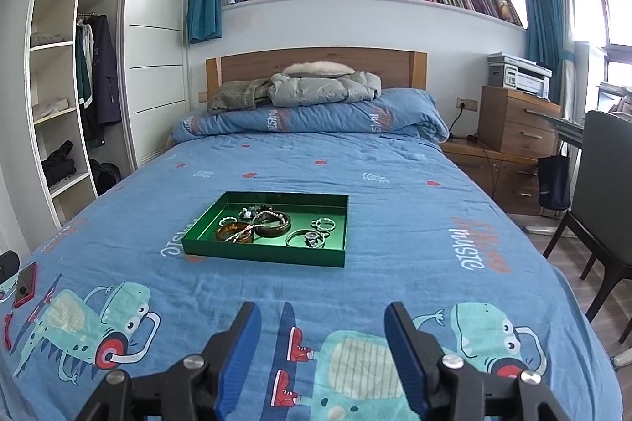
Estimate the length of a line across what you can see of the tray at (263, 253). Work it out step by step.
True size ≈ 30.9 cm
Edge pixels: (195, 222), (346, 231)
Size in the image = √((346 − 195)² + (231 − 222)²) = 151 px
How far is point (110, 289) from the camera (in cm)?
39.8
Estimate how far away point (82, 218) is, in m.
0.65
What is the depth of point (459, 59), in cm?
153.4
